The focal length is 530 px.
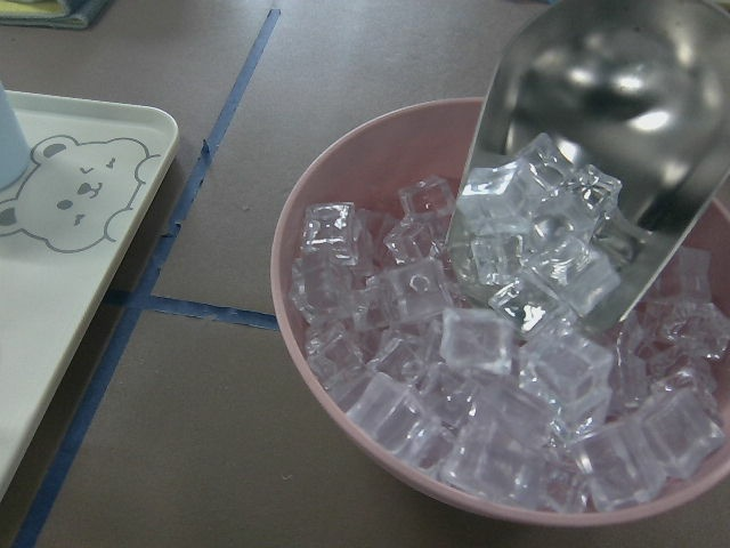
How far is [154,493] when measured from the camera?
251mm

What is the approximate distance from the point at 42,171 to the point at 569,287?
1.135 feet

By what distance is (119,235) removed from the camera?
0.334m

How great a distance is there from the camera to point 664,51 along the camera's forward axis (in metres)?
0.219

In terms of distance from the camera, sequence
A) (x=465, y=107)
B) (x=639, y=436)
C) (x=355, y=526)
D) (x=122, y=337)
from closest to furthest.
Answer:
(x=639, y=436), (x=355, y=526), (x=465, y=107), (x=122, y=337)

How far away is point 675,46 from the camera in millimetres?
216

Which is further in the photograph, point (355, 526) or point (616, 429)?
point (355, 526)

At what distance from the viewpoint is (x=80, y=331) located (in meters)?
0.283

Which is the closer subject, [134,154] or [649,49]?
[649,49]

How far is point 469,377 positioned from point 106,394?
0.620ft

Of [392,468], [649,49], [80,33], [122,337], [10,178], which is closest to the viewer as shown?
[392,468]

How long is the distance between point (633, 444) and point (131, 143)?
36.2 cm

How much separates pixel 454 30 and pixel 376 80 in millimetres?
105

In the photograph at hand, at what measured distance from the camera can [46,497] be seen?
0.248 metres

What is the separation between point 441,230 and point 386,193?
3.5cm

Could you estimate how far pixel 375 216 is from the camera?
0.270 metres

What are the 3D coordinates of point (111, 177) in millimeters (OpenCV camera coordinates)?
(-174, -68, 362)

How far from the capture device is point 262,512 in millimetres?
248

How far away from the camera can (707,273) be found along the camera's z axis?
0.757 feet

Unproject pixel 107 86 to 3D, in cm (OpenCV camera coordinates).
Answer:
(-20.4, -15.1, 41.8)

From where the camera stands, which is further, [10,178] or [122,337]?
[10,178]

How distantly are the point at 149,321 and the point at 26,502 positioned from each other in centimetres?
10.4

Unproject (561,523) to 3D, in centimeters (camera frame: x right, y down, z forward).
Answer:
(6.1, 7.6, 16.4)
